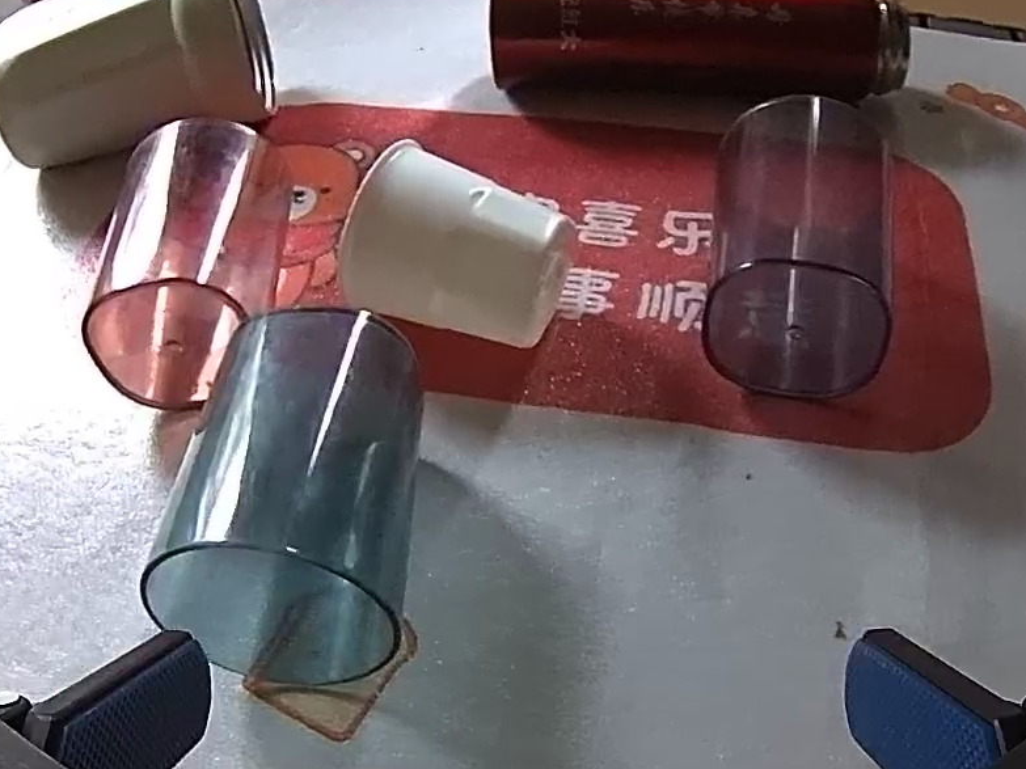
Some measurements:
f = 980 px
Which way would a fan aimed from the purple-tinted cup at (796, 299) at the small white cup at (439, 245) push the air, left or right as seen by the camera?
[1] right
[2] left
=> [2]
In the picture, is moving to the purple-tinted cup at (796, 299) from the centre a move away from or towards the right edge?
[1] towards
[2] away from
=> [1]
